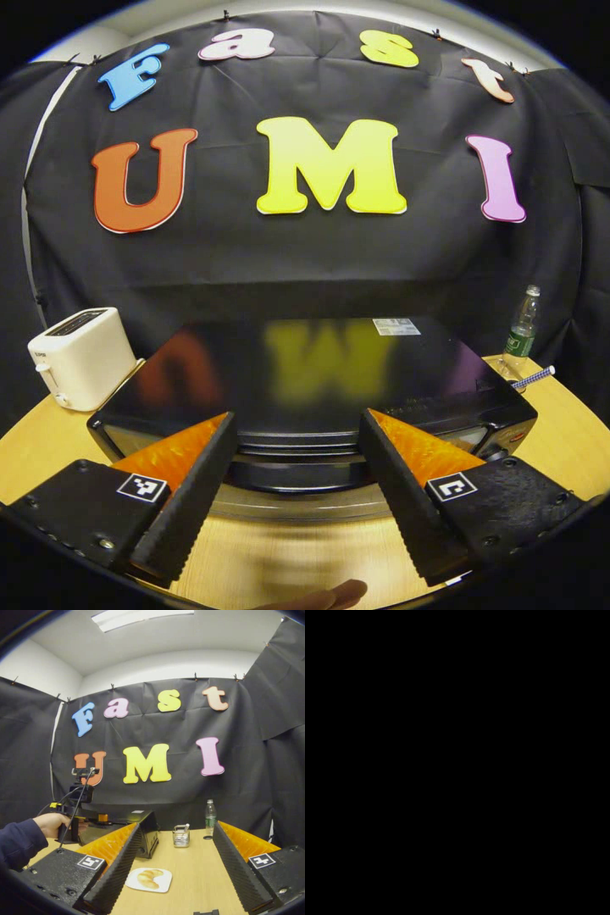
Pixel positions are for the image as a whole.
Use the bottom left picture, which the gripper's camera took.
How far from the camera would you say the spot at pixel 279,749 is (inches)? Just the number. 26.5
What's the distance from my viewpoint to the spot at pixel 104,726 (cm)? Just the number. 121.1
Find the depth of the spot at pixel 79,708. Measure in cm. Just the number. 133.7
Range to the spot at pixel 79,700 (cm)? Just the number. 136.8
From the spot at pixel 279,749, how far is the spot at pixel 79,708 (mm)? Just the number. 1822
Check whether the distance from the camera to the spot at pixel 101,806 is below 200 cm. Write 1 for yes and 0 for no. 1
